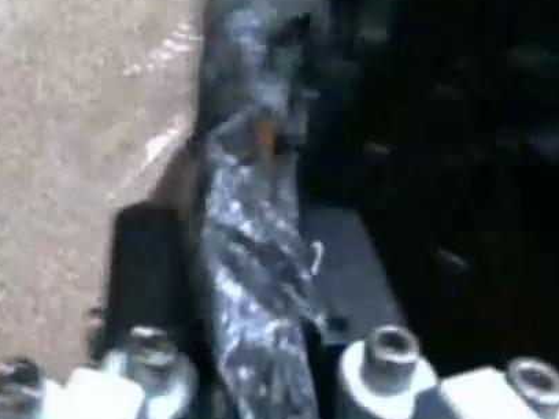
If I'm looking through this camera, how far away is the trash bin at (552, 49), in cm?
20.2
need distance the trash bin at (552, 49) to the spot at pixel (171, 327)
Answer in cm.
14.2
Which is further into the scene, the spot at pixel (17, 308) or the spot at pixel (543, 158)?
spot at pixel (17, 308)
